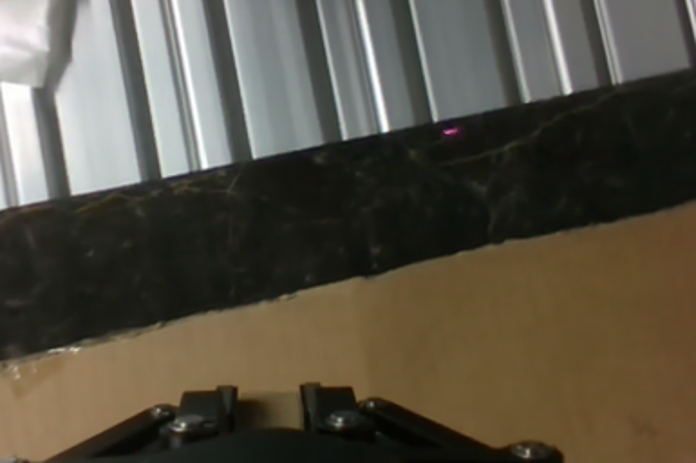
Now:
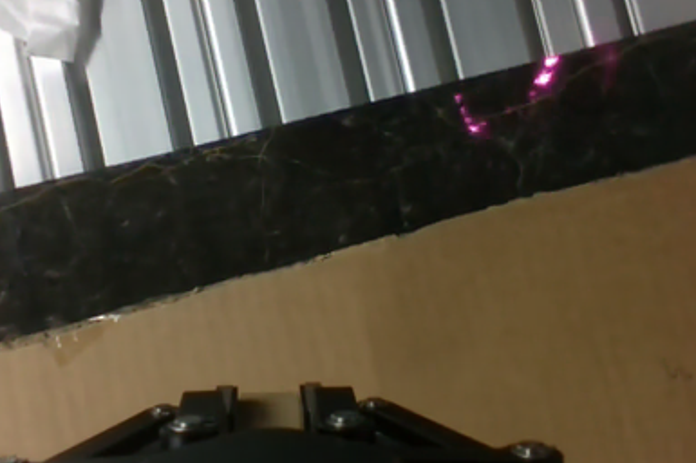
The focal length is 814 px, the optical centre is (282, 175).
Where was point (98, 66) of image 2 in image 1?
[68, 92]
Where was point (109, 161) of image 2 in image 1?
[75, 190]
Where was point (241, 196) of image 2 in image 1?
[208, 230]
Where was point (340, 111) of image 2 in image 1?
[312, 148]
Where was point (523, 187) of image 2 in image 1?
[494, 233]
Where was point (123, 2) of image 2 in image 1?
[96, 26]
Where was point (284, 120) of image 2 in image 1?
[255, 155]
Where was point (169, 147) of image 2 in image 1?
[136, 178]
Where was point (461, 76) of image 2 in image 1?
[435, 118]
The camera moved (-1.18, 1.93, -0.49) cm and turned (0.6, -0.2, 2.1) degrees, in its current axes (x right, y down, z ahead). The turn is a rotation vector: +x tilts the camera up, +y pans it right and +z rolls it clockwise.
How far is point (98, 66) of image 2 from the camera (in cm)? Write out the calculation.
Match in image 1: (68, 92)
Lens distortion: small
Without the rotation = (68, 92) rotated by (-0.6, 0.2, -2.1) degrees = (69, 109)
Parallax in y = 109 − 66 = 43 px
Pixels from centre = 109 − 175 = -66 px
Depth = (focal length × move down − pixels from centre × move ahead) ÷ parallax = (814 × 1.93 − (-66) × (-0.49)) ÷ 43 = (1571.02 − 32.34) ÷ 43 = 1538.68 ÷ 43 = 35.8 cm
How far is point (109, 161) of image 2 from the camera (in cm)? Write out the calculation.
Match in image 1: (75, 190)
Lens distortion: small
Without the rotation = (75, 190) rotated by (-0.6, 0.2, -2.1) degrees = (79, 206)
Parallax in y = 206 − 161 = 45 px
Pixels from centre = 206 − 175 = 31 px
Depth = (focal length × move down − pixels from centre × move ahead) ÷ parallax = (814 × 1.93 − 31 × (-0.49)) ÷ 45 = (1571.02 − (-15.19)) ÷ 45 = 1586.21 ÷ 45 = 35.2 cm
